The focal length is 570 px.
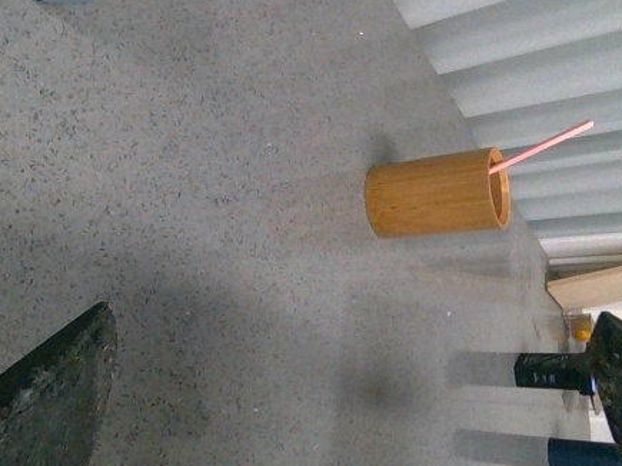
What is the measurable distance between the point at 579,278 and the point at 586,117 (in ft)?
1.865

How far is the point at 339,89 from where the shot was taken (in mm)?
567

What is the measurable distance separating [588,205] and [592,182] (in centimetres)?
8.8

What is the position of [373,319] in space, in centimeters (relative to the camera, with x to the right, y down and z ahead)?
(6.3, 8.6, 57.6)

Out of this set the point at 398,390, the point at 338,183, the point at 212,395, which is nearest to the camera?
the point at 212,395

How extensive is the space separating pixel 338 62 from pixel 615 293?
110.2 cm

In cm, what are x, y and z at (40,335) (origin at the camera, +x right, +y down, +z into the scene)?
(-12.9, 4.9, 26.9)

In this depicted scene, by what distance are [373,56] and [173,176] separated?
1.224 ft

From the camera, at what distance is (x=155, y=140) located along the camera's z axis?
34.7 centimetres

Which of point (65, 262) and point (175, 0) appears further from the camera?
point (175, 0)

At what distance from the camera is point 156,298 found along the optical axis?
0.335m

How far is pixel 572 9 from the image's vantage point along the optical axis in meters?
0.697

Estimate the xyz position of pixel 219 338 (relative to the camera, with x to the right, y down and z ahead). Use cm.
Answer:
(-6.1, 7.0, 37.9)

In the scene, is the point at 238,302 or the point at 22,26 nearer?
the point at 22,26

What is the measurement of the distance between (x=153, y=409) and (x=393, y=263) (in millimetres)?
363

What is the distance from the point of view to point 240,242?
1.345 feet

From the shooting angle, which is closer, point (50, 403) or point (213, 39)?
point (50, 403)

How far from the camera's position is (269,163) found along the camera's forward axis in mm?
450

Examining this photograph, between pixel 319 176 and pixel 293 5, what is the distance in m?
0.156

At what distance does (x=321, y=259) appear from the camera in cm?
50.3

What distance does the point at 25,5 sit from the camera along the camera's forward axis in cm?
27.8

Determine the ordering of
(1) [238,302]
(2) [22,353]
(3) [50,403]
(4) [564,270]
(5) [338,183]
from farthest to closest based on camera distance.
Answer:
(4) [564,270] → (5) [338,183] → (1) [238,302] → (2) [22,353] → (3) [50,403]

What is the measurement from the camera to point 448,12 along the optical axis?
2.400ft
